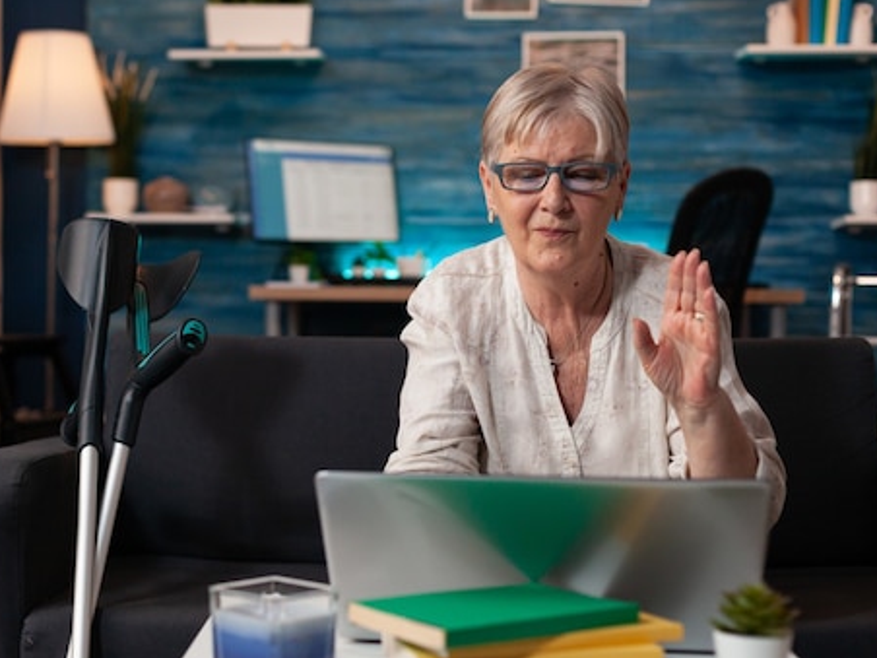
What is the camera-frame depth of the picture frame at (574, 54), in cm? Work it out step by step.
Opposite edges: (521, 62), (625, 62)
Real size parallel to the image plane ≈ 35.3 cm
Size in pixels = 625 - 521 = 104 px
Focal length ≈ 1640 px
Depth = focal length * real size / size in pixels = 1640 * 35.3 / 104 = 556.7 cm
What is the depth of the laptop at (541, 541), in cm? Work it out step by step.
Opposite edges: (324, 555), (764, 567)
Real size parallel to the image plane ≈ 38.5 cm
Size in pixels = sqrt((764 - 324)^2 + (567 - 555)^2) = 440 px
Depth = focal length * real size / size in pixels = 1640 * 38.5 / 440 = 143.5 cm
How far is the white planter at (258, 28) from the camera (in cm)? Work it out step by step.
Opposite edges: (204, 25), (312, 25)
Real size parallel to the image plane ≈ 35.8 cm
Size in pixels = 312 - 204 = 108 px
Depth = focal length * real size / size in pixels = 1640 * 35.8 / 108 = 543.6 cm
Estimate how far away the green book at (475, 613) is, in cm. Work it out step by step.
Opposite edges: (365, 628), (634, 604)
Real size parallel to the image plane ≈ 22.2 cm
Size in pixels = sqrt((634 - 365)^2 + (628 - 604)^2) = 270 px
Depth = focal length * real size / size in pixels = 1640 * 22.2 / 270 = 134.8 cm
